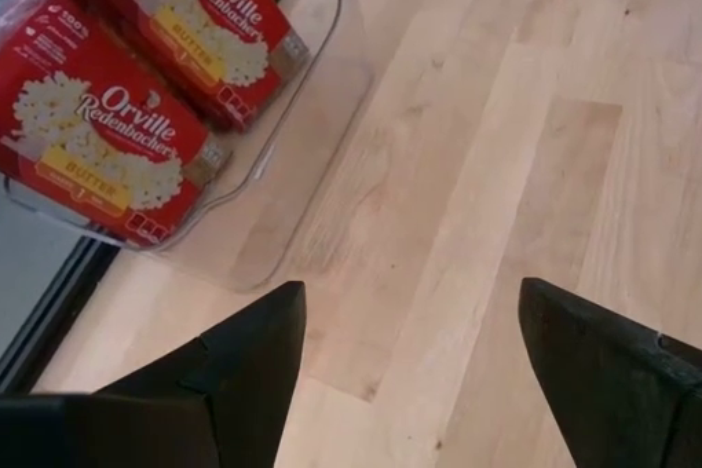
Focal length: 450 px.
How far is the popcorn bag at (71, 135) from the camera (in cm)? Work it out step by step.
Real span: about 10.3 cm
Edge pixels: (34, 187), (130, 56)
Span in the image = sqrt((130 - 34)^2 + (187 - 56)^2) = 162 px
Depth = focal length * real span / span in the image = 450 * 10.3 / 162 = 28.6 cm
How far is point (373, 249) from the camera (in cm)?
31.4
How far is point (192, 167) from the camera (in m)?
0.351
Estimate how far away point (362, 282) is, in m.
0.304
